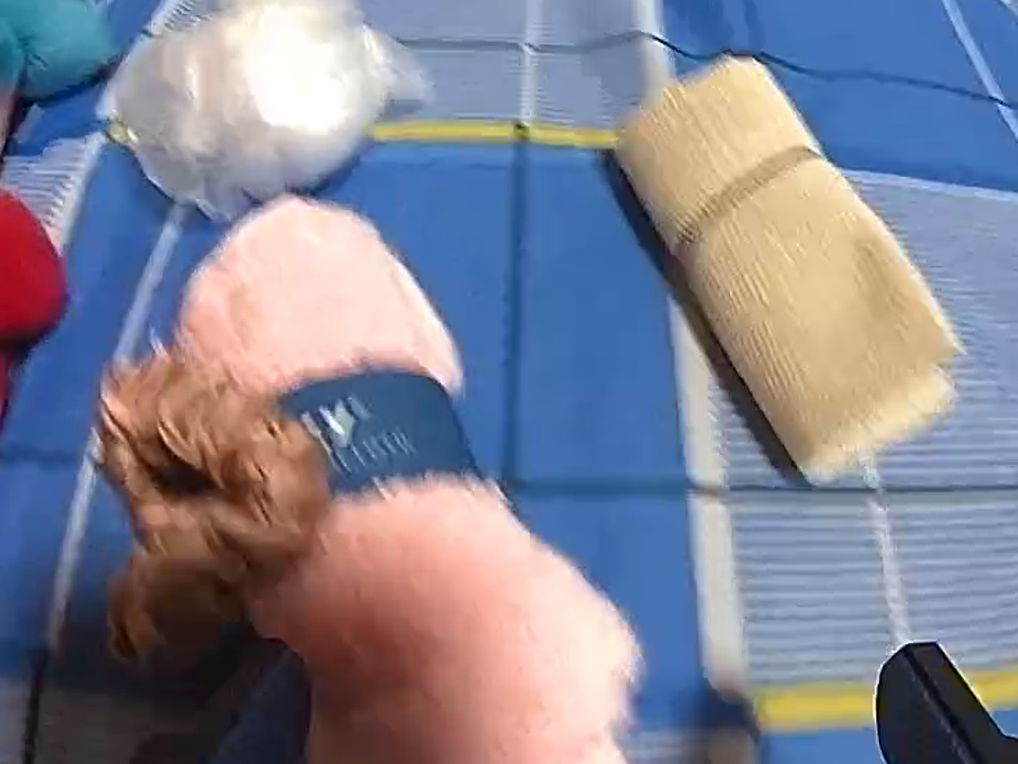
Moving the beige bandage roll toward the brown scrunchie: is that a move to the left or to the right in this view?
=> Left.
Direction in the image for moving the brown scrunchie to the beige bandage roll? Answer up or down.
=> Up.
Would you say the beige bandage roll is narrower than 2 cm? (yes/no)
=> No.
